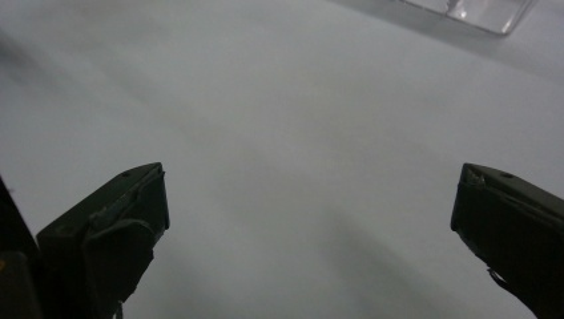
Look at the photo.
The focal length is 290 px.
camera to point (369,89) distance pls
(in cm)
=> Its depth is about 19.1 cm.
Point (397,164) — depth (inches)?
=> 6.5 in.
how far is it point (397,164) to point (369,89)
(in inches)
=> Straight line: 2.2 in.
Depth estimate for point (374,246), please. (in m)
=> Roughly 0.148 m.
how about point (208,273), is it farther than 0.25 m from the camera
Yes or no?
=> No.
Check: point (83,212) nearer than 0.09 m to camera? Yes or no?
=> Yes.
